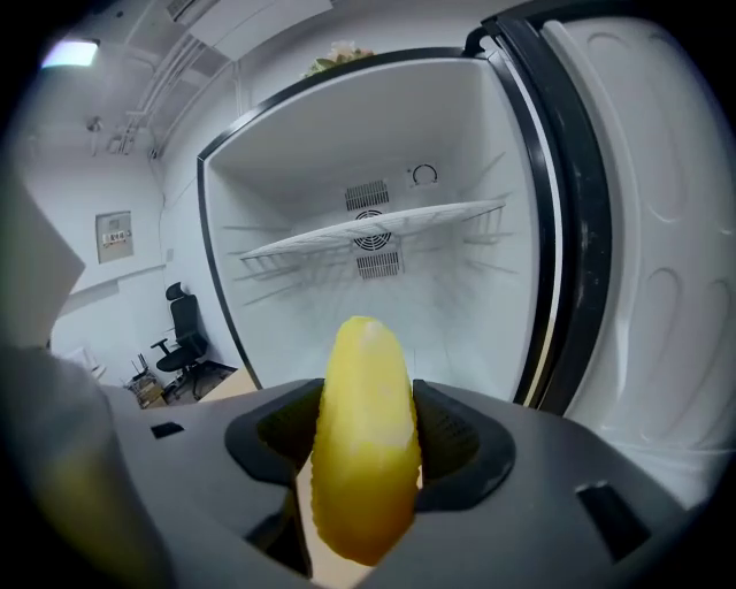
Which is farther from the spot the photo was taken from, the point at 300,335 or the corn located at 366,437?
the point at 300,335
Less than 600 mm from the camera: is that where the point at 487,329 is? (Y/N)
Y
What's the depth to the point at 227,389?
roughly 364 mm
